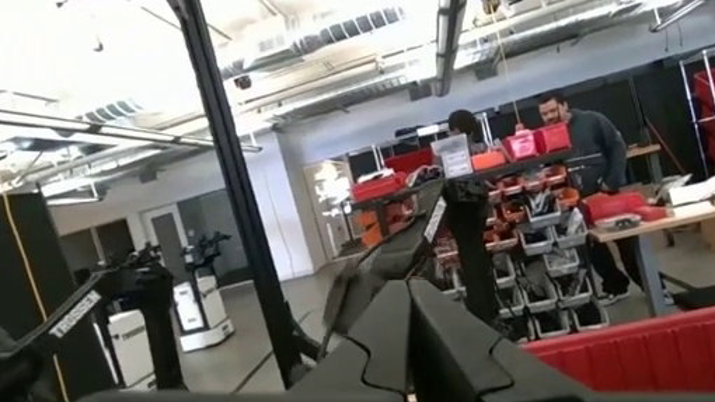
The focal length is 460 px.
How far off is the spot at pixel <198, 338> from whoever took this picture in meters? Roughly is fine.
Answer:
4.8
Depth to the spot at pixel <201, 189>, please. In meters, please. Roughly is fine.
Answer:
5.2
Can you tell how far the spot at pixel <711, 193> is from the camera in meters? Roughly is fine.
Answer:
2.2
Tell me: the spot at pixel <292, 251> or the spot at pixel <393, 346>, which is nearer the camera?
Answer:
spot at pixel <393, 346>
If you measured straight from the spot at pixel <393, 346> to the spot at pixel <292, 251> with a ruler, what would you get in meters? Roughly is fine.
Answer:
5.3
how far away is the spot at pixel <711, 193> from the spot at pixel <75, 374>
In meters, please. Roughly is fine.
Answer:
3.3
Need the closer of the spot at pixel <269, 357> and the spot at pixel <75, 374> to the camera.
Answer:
spot at pixel <75, 374>
